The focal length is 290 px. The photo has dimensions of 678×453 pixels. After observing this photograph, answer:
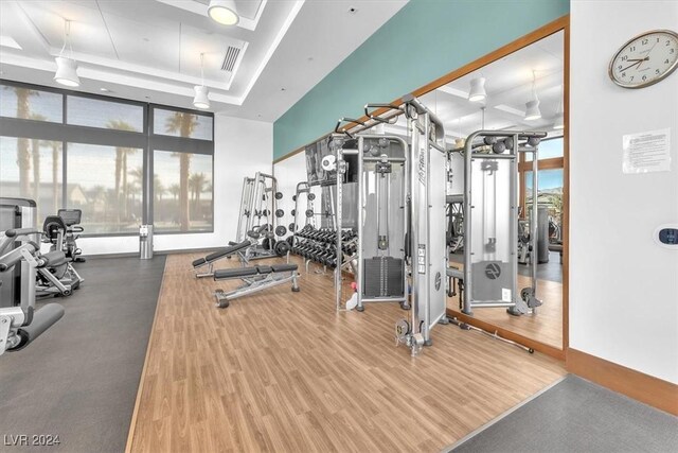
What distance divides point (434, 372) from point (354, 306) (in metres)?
1.50

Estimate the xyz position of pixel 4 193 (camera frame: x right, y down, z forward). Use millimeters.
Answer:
(-7068, -694, 6117)

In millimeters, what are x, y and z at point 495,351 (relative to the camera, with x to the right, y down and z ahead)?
(1343, 1074, 2486)

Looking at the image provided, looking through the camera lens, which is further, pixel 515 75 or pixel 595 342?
pixel 515 75

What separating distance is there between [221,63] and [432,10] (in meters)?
4.69

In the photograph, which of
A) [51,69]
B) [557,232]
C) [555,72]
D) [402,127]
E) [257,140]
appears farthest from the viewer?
[257,140]

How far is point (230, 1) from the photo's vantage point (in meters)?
3.49

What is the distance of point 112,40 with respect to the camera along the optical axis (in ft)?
17.4

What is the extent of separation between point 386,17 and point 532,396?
15.2ft

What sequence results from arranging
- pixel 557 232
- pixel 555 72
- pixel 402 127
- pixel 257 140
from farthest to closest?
pixel 257 140, pixel 402 127, pixel 557 232, pixel 555 72

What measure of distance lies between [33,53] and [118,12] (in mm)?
2759

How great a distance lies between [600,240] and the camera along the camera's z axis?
198cm

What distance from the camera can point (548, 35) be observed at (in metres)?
2.34

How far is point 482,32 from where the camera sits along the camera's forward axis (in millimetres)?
2834

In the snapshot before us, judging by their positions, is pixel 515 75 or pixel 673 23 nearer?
pixel 673 23

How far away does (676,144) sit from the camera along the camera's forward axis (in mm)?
1650

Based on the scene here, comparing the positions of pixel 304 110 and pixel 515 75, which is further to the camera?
pixel 304 110

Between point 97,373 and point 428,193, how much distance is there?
2.95m

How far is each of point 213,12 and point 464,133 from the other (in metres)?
3.40

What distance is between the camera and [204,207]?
27.8 feet

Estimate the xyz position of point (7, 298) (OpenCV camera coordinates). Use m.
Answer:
(-2.24, 0.49, 1.96)

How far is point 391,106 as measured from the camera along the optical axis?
270 centimetres

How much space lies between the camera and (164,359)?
7.62ft
